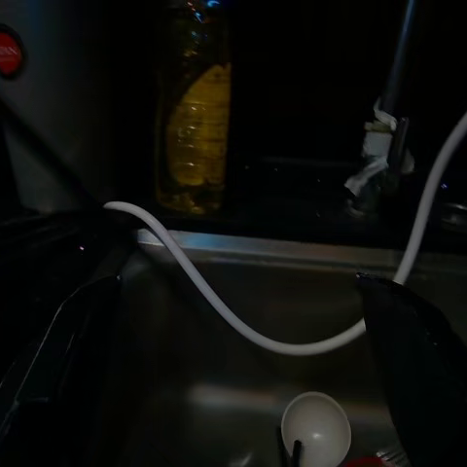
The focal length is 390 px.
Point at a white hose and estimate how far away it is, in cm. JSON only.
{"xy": [217, 302], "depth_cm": 39.9}
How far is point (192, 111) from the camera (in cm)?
42.9
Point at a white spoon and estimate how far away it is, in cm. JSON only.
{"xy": [316, 424], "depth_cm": 44.1}
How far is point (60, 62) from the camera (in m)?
0.36
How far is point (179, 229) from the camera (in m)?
0.44
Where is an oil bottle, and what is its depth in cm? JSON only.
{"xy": [195, 116], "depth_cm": 43.0}
